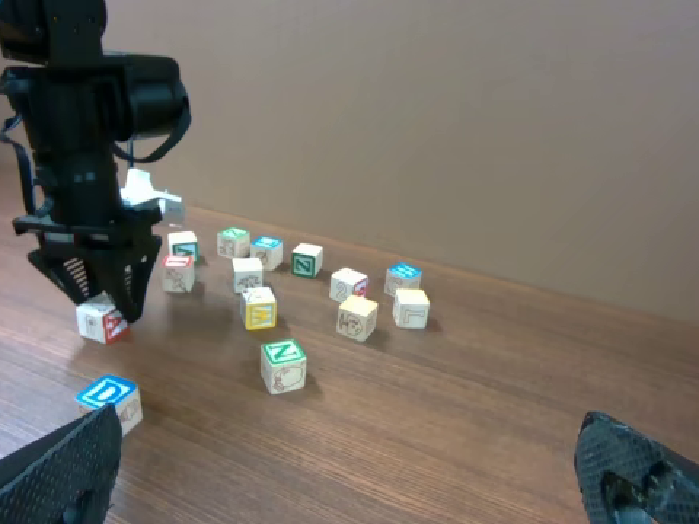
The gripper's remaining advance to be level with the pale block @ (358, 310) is 322 millimeters.
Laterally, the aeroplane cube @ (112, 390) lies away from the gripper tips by 164 millimeters to the left.
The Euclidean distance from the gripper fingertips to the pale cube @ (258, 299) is 370 millimeters.
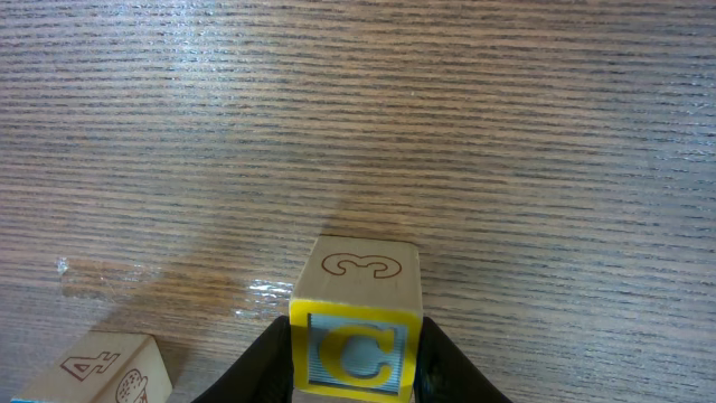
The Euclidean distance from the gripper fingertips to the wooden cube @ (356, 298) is 19 millimeters.
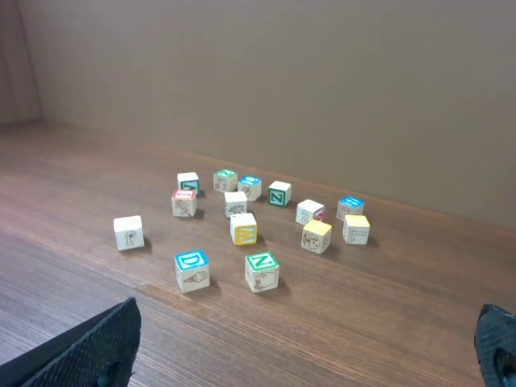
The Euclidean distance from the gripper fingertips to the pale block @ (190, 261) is 304 millimeters.
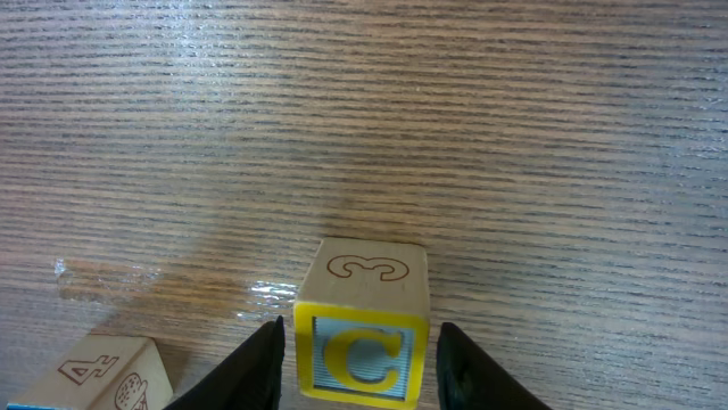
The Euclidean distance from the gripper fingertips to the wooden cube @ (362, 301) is 19 millimeters.
